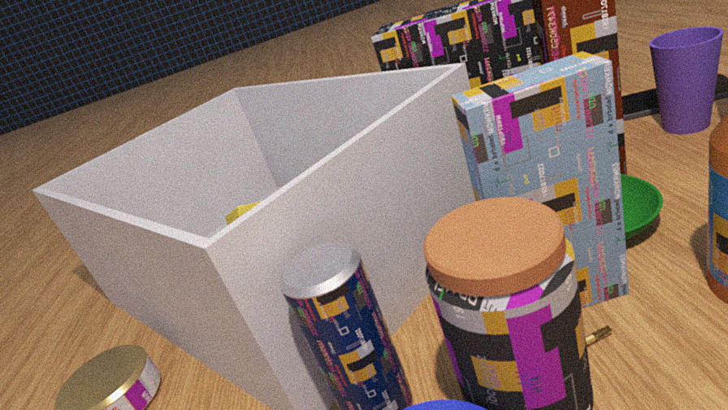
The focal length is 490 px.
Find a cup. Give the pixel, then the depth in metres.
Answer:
(686, 76), 0.517 metres

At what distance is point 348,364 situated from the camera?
11.99 inches

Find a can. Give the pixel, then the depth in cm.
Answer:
(345, 328), 29.3 cm

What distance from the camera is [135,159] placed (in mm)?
630

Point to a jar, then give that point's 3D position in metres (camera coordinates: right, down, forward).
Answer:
[510,306], at (0.073, 0.050, 0.241)

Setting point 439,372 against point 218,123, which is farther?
point 218,123

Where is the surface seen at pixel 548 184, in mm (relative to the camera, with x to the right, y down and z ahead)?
(125, -14, 330)

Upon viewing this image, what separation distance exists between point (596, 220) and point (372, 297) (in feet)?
0.56

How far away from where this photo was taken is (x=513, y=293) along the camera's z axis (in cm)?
24.2

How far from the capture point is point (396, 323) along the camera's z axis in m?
0.42

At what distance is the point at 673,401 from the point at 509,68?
1.102 feet

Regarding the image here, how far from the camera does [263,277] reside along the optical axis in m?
0.32

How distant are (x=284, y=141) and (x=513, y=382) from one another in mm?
520

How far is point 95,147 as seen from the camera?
160.2 centimetres

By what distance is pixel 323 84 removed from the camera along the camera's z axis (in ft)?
1.93

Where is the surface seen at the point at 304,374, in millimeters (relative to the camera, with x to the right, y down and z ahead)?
(-43, 122, 351)

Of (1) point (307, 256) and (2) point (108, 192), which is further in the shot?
(2) point (108, 192)

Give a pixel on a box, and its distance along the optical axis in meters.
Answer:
[555,158], 0.321 meters

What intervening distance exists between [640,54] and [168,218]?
791 mm

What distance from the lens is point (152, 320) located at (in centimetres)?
51.5

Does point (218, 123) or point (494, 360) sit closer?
point (494, 360)
